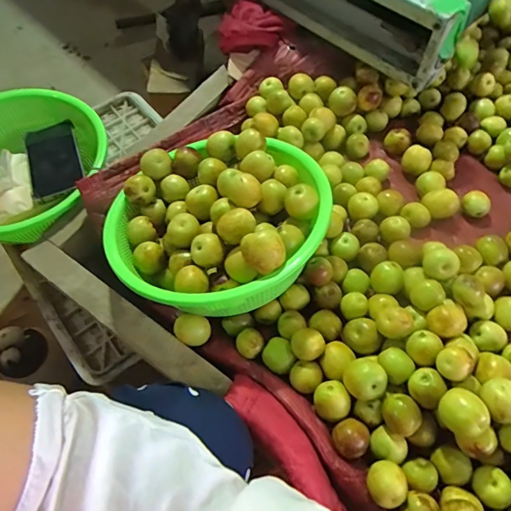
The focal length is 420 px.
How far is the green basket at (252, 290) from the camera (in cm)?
51.0
